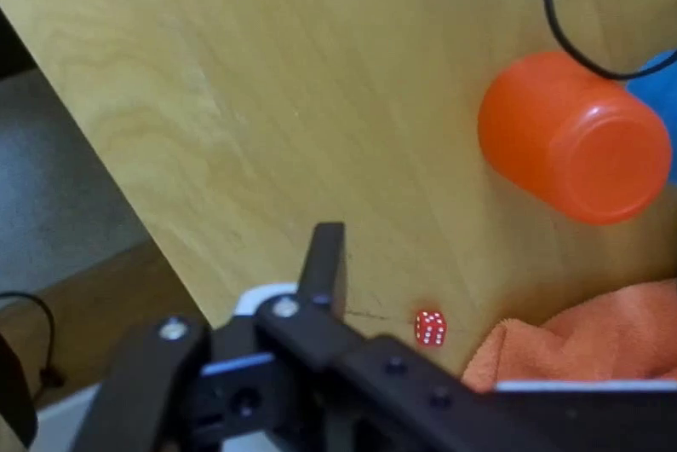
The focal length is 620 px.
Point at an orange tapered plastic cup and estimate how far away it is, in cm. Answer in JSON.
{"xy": [576, 140], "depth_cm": 26.5}
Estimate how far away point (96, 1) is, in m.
0.30
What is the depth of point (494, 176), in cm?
35.6
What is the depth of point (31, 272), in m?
1.23
